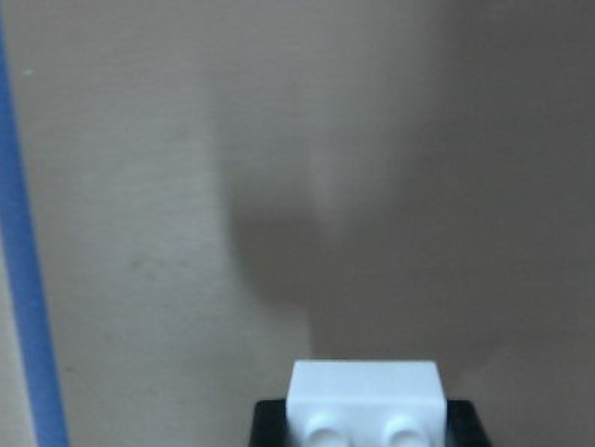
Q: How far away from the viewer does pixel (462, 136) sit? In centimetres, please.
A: around 20.7 cm
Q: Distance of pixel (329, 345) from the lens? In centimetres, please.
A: around 22.3 cm
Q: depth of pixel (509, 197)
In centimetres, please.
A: around 21.0 cm
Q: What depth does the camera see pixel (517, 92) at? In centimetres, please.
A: around 20.2 cm
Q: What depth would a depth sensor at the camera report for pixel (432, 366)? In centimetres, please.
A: around 15.7 cm
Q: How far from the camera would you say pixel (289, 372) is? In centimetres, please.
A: around 22.7 cm
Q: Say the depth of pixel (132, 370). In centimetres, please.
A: around 23.0 cm
